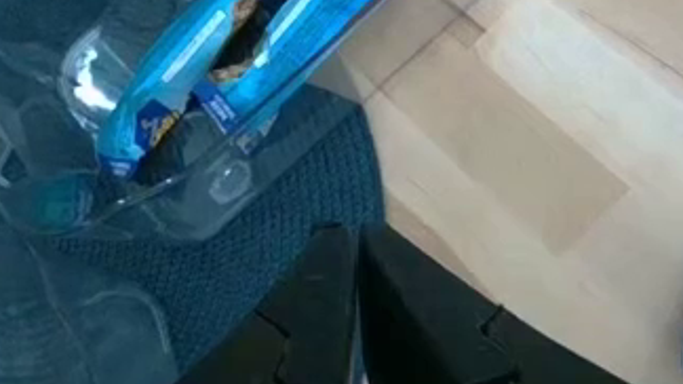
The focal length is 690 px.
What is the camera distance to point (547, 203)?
0.306 meters

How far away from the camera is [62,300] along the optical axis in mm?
349

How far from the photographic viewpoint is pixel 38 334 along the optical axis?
0.348 metres

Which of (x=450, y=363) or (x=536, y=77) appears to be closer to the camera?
(x=450, y=363)

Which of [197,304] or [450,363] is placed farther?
[197,304]

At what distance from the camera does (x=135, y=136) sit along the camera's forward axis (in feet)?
1.076

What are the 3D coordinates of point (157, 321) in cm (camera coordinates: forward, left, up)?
(33.4, 9.0, -6.3)

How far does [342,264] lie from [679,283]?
241mm

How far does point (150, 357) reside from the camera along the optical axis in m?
0.331

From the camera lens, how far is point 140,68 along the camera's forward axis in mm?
341

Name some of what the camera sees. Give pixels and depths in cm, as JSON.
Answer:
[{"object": "dark round mat", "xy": [327, 190], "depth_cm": 32.8}]

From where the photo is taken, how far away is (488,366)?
66 mm

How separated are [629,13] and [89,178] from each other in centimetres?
27.1

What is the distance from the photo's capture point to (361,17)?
33.4 cm

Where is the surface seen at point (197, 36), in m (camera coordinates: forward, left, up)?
(0.333, 0.072, 0.077)

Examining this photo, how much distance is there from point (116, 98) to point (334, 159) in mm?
130

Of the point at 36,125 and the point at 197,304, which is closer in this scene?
the point at 197,304
